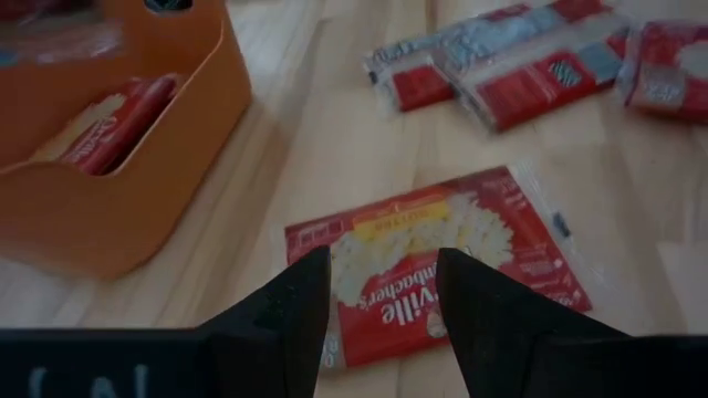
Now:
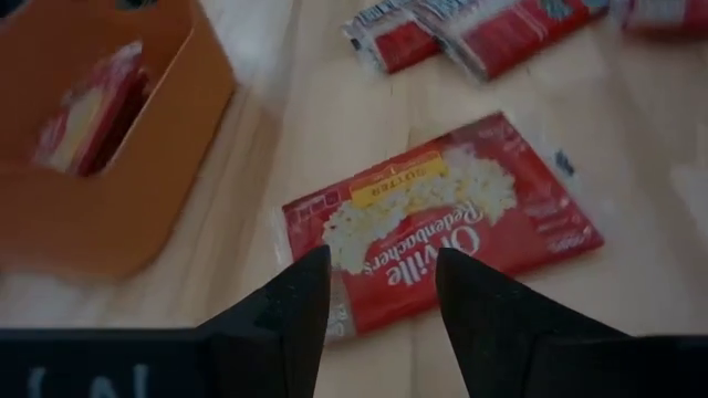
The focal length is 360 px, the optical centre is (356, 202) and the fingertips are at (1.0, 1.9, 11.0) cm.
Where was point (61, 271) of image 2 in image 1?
[53, 266]
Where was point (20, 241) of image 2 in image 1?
[20, 234]
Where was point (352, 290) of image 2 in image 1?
[345, 322]
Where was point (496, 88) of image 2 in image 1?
[503, 142]
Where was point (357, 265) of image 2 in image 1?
[353, 298]
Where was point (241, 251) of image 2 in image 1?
[238, 266]
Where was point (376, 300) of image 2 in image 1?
[368, 335]
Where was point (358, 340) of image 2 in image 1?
[346, 374]
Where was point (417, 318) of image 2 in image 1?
[406, 359]
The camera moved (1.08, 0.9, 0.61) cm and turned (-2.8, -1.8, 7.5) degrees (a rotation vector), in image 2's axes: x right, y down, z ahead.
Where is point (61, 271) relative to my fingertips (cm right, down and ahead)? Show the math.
In image 1: (53, 266)
Lens distortion: small
Without the rotation = (53, 266) rotated by (2.8, 1.8, -7.5) degrees = (84, 283)
Disparity in x = 84 − 61 = 23 px
Pixels from centre = 84 − 356 = -272 px
Depth = (focal length × move right − pixels from centre × move ahead) ÷ disparity = (360 × 1.08 − (-272) × 0.61) ÷ 23 = (388.8 − (-165.92)) ÷ 23 = 554.72 ÷ 23 = 24.1 cm
Right of the camera ≈ -20.1 cm
Down from the camera ≈ 4.7 cm
From the fingertips = (right, down, depth) − fingertips = (-20.1, 4.7, 24.1) − (1.0, 1.9, 11.0) = (-21.1, 2.8, 13.1) cm
Would the fingertips close on that exact spot? no
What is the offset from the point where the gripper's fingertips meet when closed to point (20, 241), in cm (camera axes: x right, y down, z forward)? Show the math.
In image 1: (20, 234)
Lens distortion: small
Without the rotation = (20, 234) rotated by (2.8, 1.8, -7.5) degrees = (48, 257)
Disparity in x = 48 − 20 = 28 px
Pixels from centre = 48 − 356 = -308 px
Depth = (focal length × move right − pixels from centre × move ahead) ÷ disparity = (360 × 1.08 − (-308) × 0.61) ÷ 28 = (388.8 − (-187.88)) ÷ 28 = 576.68 ÷ 28 = 20.6 cm
Right of the camera ≈ -19.5 cm
Down from the camera ≈ 2.3 cm
From the fingertips = (right, down, depth) − fingertips = (-19.5, 2.3, 20.6) − (1.0, 1.9, 11.0) = (-20.5, 0.4, 9.6) cm
Would the fingertips close on that exact spot? no
